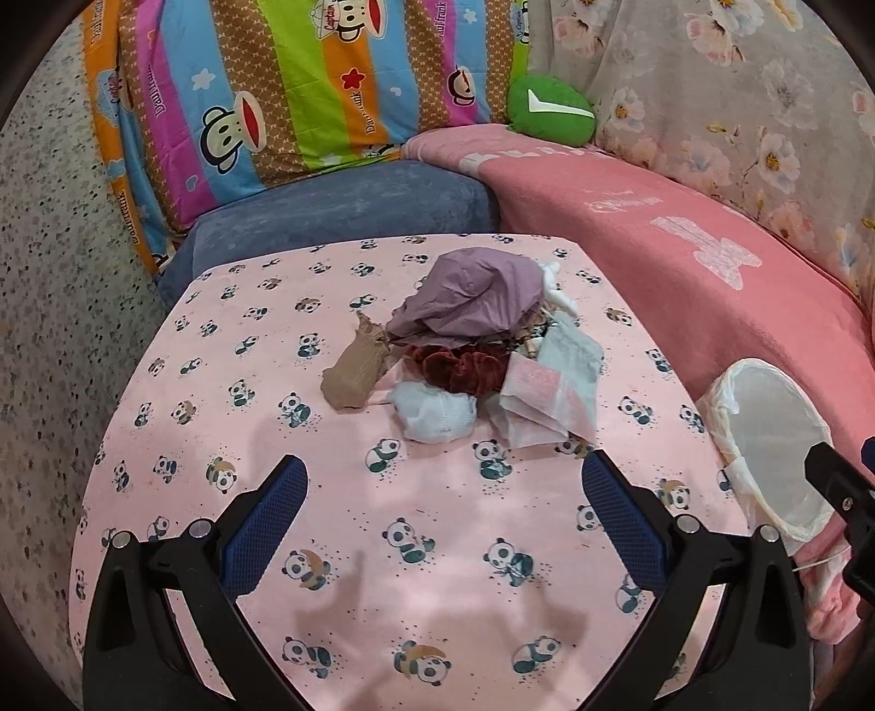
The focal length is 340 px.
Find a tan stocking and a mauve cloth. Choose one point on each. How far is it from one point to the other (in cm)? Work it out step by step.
Tan stocking: at (356, 372), depth ~ 27.5 cm
Mauve cloth: at (471, 296), depth ~ 23.2 cm
Offset across the image ~ 10.8 cm
Depth offset = 27.5 - 23.2 = 4.3 cm
Total distance = sqrt(offset across the image**2 + depth offset**2) = sqrt(10.8**2 + 4.3**2) = 11.6 cm
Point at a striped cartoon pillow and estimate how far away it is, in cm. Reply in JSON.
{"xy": [296, 88], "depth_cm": 58.7}
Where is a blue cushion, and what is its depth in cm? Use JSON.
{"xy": [339, 219], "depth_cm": 60.3}
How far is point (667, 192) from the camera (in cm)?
67.8
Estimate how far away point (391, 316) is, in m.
0.364
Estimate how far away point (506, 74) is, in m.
0.895
